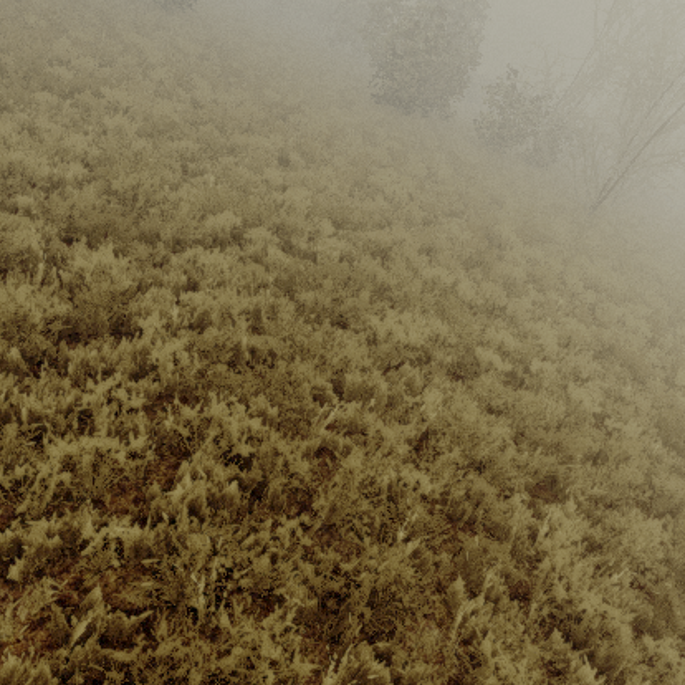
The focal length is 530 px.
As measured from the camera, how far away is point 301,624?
4039 mm

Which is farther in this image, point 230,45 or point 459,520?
point 230,45

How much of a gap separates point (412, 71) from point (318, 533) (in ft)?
70.9

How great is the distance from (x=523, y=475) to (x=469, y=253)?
5745 mm

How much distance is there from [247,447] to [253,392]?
855mm

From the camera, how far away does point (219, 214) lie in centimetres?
780

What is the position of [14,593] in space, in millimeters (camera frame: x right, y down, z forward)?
(-1960, 1492, 3722)

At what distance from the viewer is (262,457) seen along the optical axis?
4646 millimetres

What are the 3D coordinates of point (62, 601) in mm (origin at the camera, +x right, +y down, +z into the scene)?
(-1701, 1573, 3758)

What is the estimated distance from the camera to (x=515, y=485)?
18.5 feet

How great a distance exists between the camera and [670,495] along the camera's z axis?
5.95 metres

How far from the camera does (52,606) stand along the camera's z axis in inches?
137

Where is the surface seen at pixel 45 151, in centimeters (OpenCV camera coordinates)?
(-421, -279, 798)

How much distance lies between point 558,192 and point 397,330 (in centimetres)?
1763

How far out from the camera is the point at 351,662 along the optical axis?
11.9 ft

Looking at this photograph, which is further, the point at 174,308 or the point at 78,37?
the point at 78,37

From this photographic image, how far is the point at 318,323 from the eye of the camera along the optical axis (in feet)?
23.6

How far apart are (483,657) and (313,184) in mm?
8752

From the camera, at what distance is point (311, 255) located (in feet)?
28.3

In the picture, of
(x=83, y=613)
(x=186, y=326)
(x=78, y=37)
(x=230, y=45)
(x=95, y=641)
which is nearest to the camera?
(x=95, y=641)

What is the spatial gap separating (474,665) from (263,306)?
4.33m

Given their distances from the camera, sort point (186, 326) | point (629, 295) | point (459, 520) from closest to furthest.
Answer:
point (459, 520)
point (186, 326)
point (629, 295)
